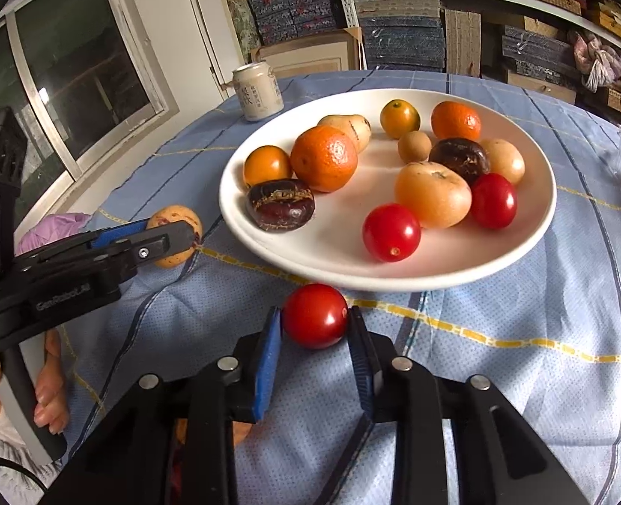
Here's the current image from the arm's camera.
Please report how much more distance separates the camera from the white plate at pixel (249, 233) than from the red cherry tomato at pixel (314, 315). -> 34 millimeters
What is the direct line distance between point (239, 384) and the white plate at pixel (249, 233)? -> 91 millimeters
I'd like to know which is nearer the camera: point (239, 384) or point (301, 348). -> point (239, 384)
